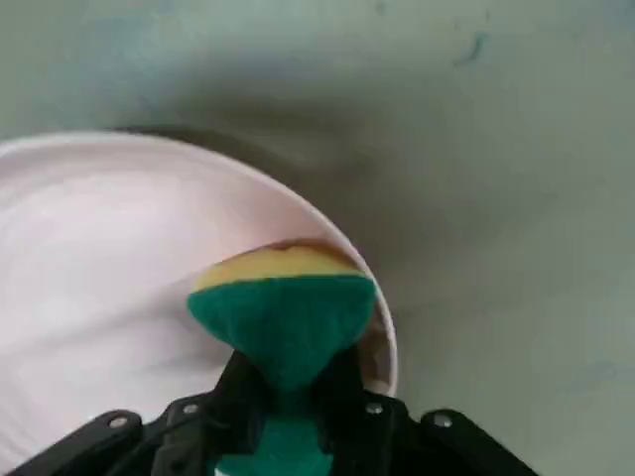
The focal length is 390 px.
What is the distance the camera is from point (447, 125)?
143 mm

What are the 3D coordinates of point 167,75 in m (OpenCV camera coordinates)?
(-0.052, -0.056, 0.129)

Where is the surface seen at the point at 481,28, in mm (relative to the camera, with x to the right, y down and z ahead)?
(55, -74, 131)

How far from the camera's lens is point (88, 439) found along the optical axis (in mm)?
88

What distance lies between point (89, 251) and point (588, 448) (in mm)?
276

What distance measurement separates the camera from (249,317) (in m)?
0.130

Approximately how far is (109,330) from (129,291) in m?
0.022

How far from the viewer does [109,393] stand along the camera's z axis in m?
0.172

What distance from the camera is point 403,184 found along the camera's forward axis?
0.150 metres

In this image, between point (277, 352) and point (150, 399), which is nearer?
point (277, 352)

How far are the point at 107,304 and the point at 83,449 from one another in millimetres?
82

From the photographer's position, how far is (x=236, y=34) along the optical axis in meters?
0.126

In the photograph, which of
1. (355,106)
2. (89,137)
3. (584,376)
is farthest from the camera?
(584,376)

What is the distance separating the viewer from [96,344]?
0.163 m

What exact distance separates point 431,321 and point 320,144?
9.5cm

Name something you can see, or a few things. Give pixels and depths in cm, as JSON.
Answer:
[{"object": "sponge", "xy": [283, 307], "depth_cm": 13.0}, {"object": "plate", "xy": [110, 258], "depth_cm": 14.9}]

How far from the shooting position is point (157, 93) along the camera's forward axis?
13.1 centimetres

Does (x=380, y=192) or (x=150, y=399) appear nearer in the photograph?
(x=380, y=192)
